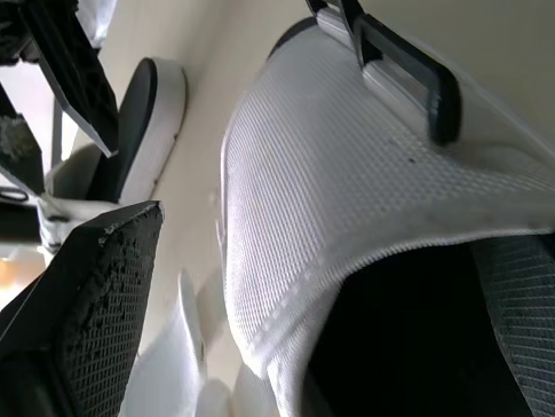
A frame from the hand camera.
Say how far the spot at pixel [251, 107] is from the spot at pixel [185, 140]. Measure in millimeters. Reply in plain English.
The spot at pixel [251, 107] and the spot at pixel [185, 140] sit about 194 mm from each other.
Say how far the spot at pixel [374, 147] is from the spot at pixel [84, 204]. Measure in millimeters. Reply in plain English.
The spot at pixel [374, 147] and the spot at pixel [84, 204] sit about 297 mm from each other.
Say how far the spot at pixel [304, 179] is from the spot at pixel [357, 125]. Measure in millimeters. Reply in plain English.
The spot at pixel [304, 179] and the spot at pixel [357, 125] sit about 15 mm from each other.
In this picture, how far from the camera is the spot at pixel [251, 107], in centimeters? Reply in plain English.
In this image, the depth of the spot at pixel [251, 107] is roughly 12.6 cm.
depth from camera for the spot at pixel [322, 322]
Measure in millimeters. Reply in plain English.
The spot at pixel [322, 322] sits 83 mm from the camera.
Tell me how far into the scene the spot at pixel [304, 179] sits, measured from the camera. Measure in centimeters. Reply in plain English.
In camera coordinates, the spot at pixel [304, 179] has a depth of 9.0 cm.
